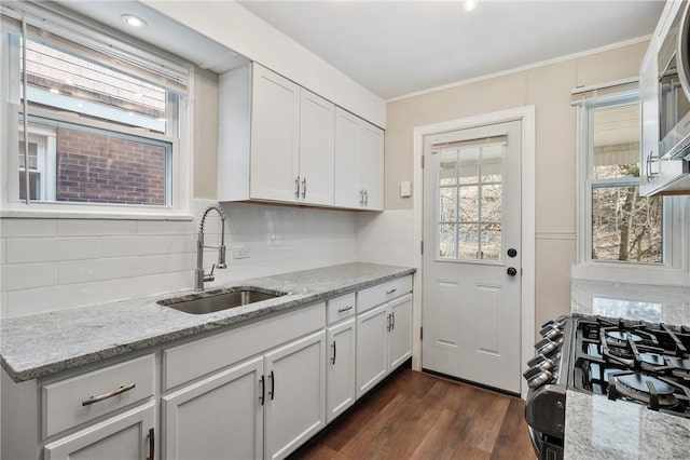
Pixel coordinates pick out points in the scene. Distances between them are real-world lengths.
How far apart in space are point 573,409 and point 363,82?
273 cm

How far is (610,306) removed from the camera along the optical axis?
163cm

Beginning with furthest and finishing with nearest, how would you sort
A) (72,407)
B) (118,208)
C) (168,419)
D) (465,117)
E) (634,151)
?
(465,117)
(634,151)
(118,208)
(168,419)
(72,407)

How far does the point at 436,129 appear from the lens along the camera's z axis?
9.69 ft

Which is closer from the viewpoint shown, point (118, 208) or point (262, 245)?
point (118, 208)

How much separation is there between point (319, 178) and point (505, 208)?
1465 millimetres

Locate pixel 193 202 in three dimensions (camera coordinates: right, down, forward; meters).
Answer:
(-0.89, -0.16, 1.99)

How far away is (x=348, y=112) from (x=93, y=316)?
2181 mm

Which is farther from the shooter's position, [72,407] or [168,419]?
[168,419]

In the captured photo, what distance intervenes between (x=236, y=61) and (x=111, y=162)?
879mm

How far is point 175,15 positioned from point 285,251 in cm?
159

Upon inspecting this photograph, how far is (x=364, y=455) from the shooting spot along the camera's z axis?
1.91 m

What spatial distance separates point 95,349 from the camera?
1.03 meters

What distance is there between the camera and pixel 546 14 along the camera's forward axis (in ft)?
6.42

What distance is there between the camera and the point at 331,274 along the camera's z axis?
257 centimetres

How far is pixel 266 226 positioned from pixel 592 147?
7.85 ft

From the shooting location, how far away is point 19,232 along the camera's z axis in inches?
54.4

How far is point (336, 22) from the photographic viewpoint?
204 centimetres

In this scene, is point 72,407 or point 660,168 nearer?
point 72,407

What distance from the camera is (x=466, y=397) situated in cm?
257

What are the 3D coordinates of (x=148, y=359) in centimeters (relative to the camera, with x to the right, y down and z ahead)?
(-68, 44, 117)

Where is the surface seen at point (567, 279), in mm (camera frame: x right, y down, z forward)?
(1592, 351, 2424)

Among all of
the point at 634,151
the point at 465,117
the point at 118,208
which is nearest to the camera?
the point at 118,208
